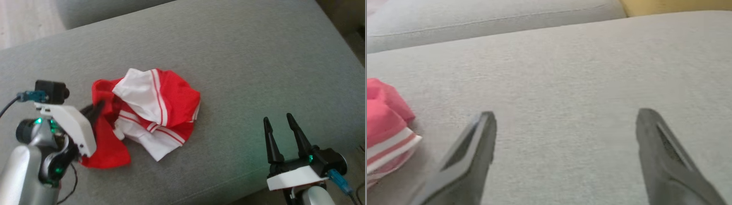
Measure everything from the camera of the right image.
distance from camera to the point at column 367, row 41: 68 cm
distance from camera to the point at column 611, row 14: 71 cm
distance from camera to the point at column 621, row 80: 33 cm
